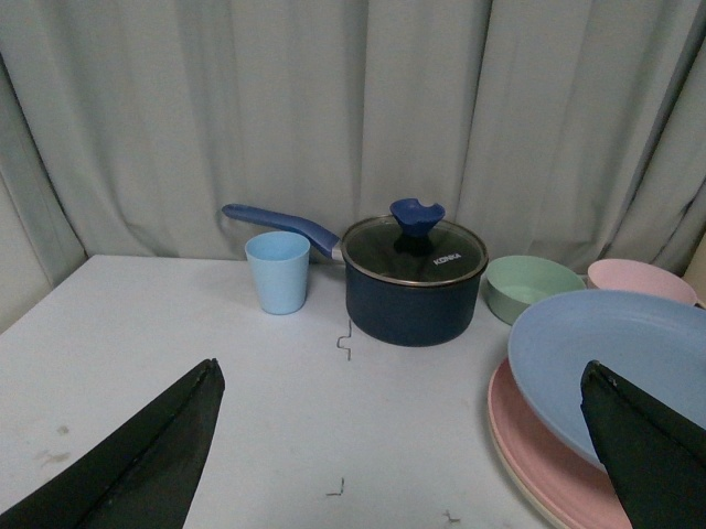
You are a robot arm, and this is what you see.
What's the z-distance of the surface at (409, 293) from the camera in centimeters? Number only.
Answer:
46.2
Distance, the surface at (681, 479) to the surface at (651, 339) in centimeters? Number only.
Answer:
43.8
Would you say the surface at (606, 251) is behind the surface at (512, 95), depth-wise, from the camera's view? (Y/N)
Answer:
Y
